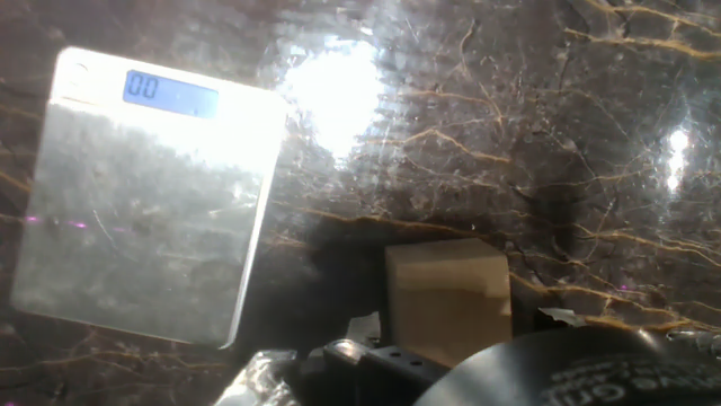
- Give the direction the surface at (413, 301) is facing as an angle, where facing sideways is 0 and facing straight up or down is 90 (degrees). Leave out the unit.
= 85
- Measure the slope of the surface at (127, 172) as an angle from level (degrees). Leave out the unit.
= 3
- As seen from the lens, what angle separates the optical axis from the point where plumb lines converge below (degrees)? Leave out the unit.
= 5
